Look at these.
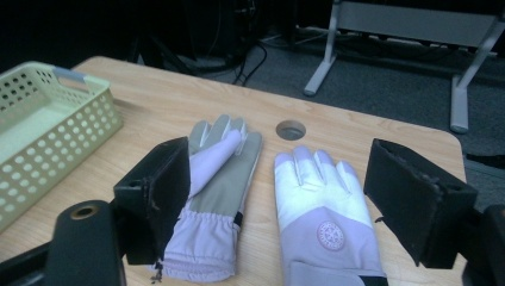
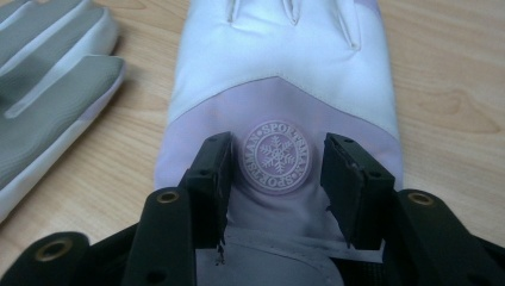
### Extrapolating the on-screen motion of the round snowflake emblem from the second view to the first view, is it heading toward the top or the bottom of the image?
The bottom.

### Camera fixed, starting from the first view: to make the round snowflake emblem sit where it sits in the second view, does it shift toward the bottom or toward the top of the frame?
Toward the top.

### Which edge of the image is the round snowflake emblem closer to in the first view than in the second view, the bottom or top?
Bottom.

